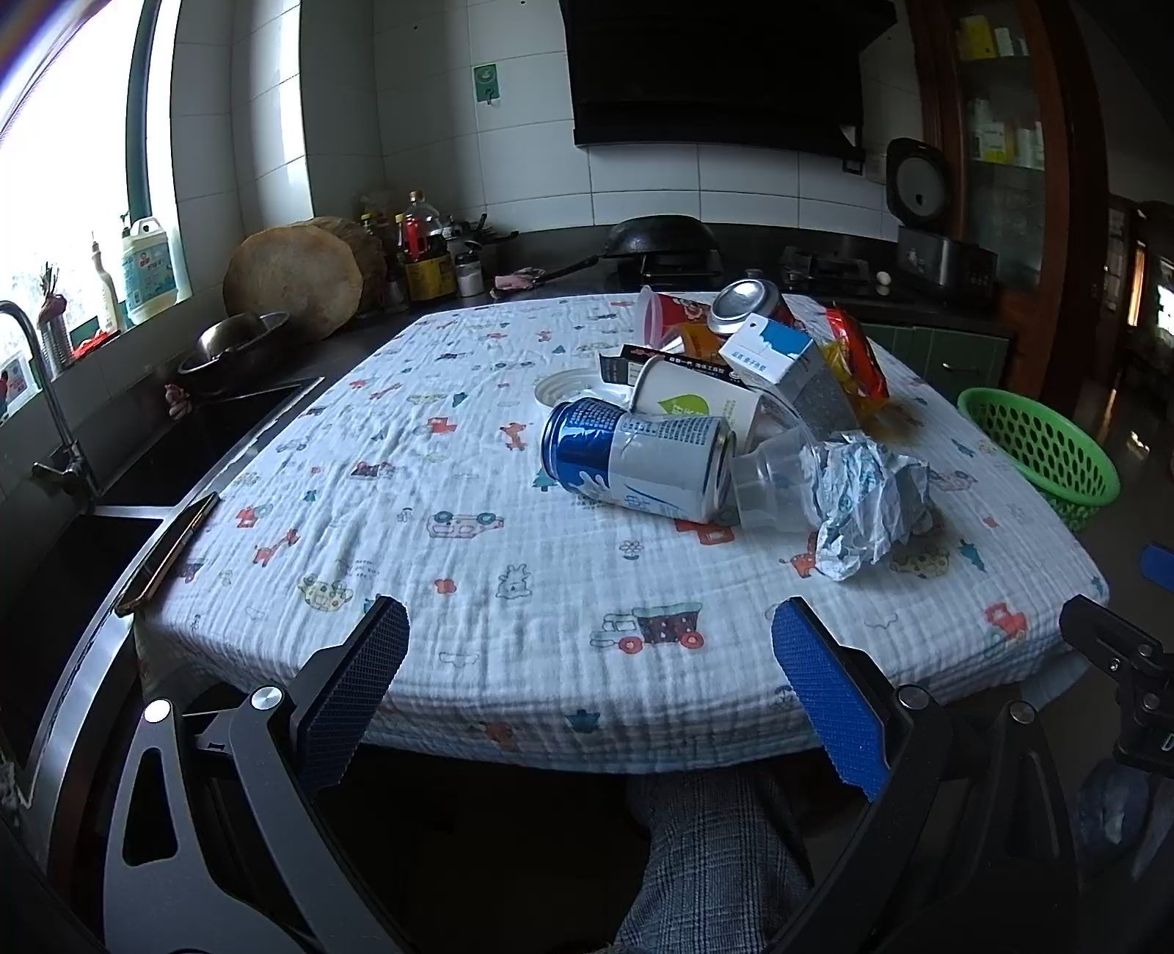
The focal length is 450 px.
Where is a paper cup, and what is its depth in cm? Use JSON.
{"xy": [693, 403], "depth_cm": 29.8}
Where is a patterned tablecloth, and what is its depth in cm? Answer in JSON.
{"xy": [440, 469], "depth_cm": 35.1}
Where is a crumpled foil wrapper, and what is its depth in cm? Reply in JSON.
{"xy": [862, 503], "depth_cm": 20.7}
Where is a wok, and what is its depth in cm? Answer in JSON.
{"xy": [661, 238], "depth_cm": 98.2}
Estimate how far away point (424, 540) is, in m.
0.28
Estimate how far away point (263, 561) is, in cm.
26.8
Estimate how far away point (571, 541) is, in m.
0.27
